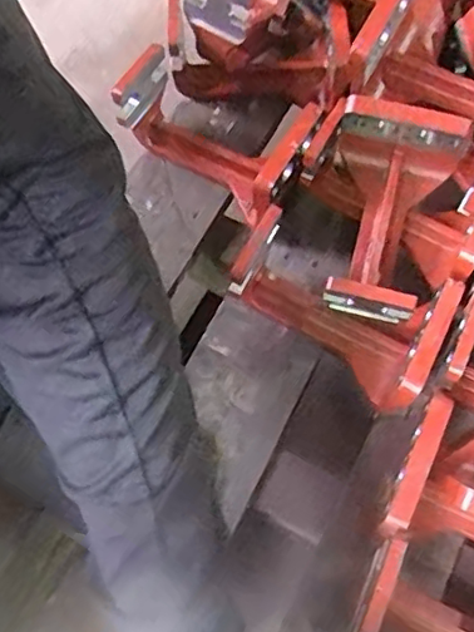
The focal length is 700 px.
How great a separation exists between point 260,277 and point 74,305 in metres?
0.324

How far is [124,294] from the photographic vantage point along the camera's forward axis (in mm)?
291

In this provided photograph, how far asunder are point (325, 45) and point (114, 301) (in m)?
0.511

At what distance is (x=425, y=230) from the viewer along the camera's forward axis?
631 millimetres

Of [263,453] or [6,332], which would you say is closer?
[6,332]

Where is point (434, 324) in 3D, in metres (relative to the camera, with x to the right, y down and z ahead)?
(0.149, 0.006, 0.521)

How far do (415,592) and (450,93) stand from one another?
1.348 ft

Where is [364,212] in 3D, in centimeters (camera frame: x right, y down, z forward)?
(11.6, -9.3, 63.3)

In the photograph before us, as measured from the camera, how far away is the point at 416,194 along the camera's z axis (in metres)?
0.647

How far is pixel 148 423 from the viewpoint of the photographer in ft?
1.010

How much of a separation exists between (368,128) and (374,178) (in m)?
0.060

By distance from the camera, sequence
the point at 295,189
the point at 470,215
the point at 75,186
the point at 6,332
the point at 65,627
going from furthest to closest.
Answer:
1. the point at 295,189
2. the point at 470,215
3. the point at 65,627
4. the point at 6,332
5. the point at 75,186

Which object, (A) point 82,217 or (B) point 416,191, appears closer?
(A) point 82,217

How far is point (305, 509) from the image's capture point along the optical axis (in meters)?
0.573

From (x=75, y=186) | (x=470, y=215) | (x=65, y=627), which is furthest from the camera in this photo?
(x=470, y=215)

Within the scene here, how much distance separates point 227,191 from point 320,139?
0.111 meters

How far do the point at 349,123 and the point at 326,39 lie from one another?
6.62 inches

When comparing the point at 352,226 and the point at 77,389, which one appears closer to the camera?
the point at 77,389

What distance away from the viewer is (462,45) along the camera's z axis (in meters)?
0.660

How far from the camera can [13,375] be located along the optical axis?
31.8 centimetres

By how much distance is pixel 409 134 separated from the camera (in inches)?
22.72

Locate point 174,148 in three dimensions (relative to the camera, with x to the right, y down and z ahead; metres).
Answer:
(-0.059, -0.161, 0.685)

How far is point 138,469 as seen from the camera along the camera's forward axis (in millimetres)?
309
